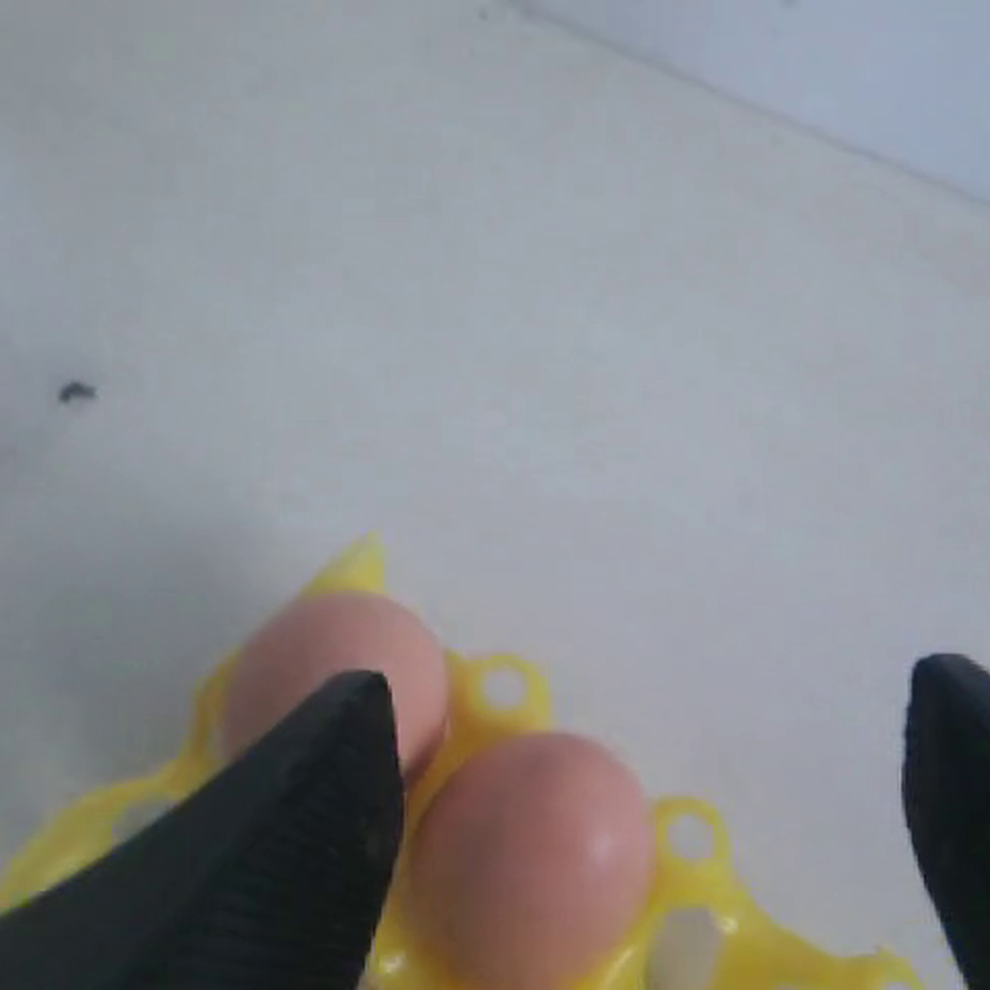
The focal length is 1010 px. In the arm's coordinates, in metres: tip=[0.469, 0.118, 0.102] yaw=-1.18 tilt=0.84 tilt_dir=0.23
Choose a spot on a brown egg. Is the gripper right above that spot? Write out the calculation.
Brown egg: at (531, 854)
Going straight down, the gripper lands at: (571, 814)
Offset right in the picture ≈ -0.007 m
Offset up in the picture ≈ -0.007 m
Picture right, in the arm's axes = (cos(yaw), sin(yaw)) = (cos(-1.18), sin(-1.18)) = (0.381, -0.925)
Picture up, in the arm's axes = (-sin(yaw), cos(yaw)) = (0.925, 0.381)
Move = offset right × picture right + offset up × picture up = -0.007 × (0.381, -0.925) + (-0.007) × (0.925, 0.381) = (-0.009, 0.004) m
Goal = tip + move = (0.469, 0.118) + (-0.009, 0.004) = (0.460, 0.122) m
Distance to move = √((-0.009)² + 0.004²) = 0.010 m
Lined up (within 0.02 m)? 0.010 < 0.02, so yes
